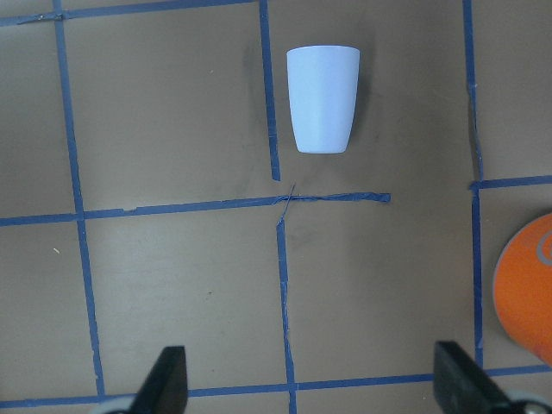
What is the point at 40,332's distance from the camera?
1.656ft

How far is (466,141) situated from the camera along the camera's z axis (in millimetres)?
477

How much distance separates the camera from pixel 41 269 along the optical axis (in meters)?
0.498

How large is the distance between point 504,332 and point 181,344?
0.404 meters

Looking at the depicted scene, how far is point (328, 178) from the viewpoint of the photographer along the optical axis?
484mm

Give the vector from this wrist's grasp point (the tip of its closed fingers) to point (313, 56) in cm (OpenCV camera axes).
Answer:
(2.5, -21.1, 24.2)

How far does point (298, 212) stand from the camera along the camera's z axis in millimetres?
487

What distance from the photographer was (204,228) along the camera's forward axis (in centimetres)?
49.0

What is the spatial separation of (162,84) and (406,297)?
15.45 inches

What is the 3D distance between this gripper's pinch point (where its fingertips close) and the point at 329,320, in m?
0.351

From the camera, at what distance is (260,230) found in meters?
0.489

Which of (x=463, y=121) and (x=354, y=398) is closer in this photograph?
(x=463, y=121)

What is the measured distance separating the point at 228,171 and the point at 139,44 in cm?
18.2

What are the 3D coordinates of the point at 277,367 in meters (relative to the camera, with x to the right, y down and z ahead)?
(0.000, 0.201, 0.504)

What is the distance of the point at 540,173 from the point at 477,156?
0.079 meters

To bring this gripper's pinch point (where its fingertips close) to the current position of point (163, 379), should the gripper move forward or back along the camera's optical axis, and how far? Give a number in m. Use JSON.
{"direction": "back", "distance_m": 0.040}

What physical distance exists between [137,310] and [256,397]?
186mm

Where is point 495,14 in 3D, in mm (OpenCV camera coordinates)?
(254, -226, 464)

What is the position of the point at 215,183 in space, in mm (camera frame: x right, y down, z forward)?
(-75, -30, 485)

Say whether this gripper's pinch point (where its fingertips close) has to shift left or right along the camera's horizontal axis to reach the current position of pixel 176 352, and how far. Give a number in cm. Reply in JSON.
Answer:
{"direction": "left", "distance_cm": 4.7}

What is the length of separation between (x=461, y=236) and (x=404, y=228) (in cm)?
7.0

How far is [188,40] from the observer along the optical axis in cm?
47.1

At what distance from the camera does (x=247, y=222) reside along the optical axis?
489mm
